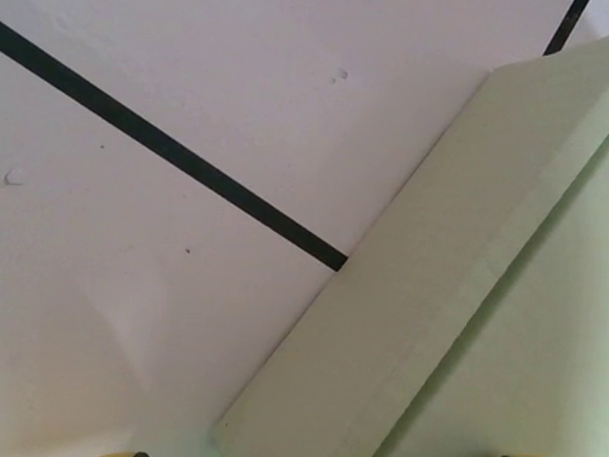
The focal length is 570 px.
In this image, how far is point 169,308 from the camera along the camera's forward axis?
106mm

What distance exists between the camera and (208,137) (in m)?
0.106

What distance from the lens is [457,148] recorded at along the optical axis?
11.6cm

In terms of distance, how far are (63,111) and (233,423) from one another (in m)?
0.064

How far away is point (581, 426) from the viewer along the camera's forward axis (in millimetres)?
97

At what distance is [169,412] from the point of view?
0.108 meters

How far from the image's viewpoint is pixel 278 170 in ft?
0.367

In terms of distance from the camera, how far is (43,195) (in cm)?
9.6

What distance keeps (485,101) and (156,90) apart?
0.220 ft

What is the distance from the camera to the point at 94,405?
102 millimetres

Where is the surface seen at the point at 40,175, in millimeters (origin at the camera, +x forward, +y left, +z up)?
(96, 44, 9)

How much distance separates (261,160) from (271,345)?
0.123ft

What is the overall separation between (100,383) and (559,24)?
0.421 ft

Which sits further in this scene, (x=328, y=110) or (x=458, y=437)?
(x=328, y=110)

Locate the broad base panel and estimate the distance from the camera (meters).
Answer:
[575, 358], 0.094 meters

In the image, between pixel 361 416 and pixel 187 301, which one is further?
pixel 187 301

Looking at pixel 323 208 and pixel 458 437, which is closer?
pixel 458 437

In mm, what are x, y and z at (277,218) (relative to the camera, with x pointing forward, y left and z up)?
(113, 5, 2)
